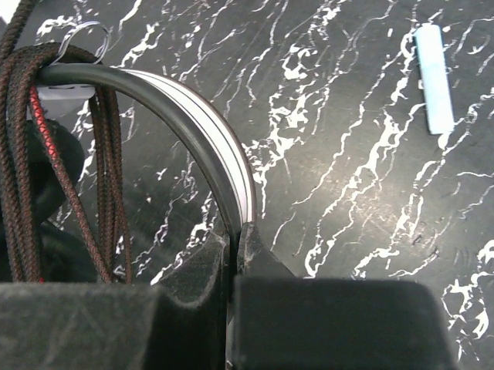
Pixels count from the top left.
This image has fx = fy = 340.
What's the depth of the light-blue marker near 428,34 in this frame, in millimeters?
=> 355
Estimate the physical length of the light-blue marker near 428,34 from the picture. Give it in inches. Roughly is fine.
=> 5
